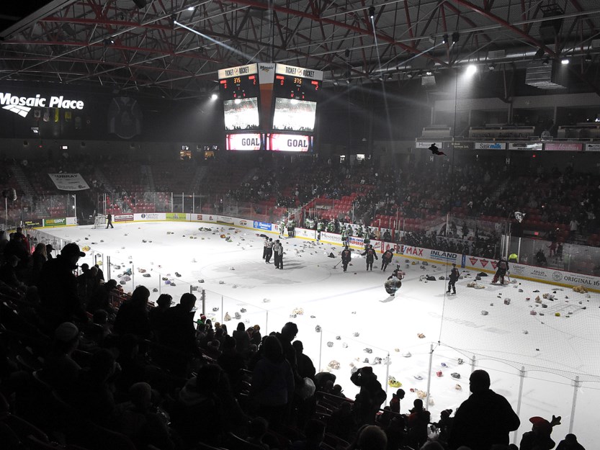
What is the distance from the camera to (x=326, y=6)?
18934mm

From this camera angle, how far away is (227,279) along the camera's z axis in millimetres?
20331

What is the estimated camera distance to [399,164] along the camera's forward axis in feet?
123

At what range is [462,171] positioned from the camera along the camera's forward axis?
32302 mm

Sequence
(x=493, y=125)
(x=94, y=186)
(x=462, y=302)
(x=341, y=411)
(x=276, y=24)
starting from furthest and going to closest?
(x=94, y=186)
(x=493, y=125)
(x=276, y=24)
(x=462, y=302)
(x=341, y=411)

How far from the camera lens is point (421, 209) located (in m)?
27.6

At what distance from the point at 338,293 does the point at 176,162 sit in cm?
2856

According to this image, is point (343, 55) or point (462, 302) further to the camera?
point (343, 55)

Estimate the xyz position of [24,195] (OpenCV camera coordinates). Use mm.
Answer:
(-18203, -1950, 33996)

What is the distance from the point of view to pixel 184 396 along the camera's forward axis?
12.1 ft

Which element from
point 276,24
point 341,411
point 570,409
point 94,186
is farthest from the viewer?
point 94,186

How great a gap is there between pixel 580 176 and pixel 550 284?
9.01 m

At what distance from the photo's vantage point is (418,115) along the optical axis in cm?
3592

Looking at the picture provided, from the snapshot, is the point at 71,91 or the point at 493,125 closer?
the point at 493,125

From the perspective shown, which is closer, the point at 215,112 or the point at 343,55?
the point at 343,55

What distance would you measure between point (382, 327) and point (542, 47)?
13.4 metres

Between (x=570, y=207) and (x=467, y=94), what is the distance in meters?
10.4

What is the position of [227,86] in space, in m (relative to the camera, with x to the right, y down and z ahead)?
(-3.23, -6.16, 22.99)

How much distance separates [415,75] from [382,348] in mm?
22455

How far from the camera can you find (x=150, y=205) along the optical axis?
38.1 metres

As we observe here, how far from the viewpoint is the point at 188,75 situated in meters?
32.6

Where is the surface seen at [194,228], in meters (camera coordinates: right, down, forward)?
(-7.16, 0.25, 35.25)

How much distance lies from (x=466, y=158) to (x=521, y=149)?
662 cm
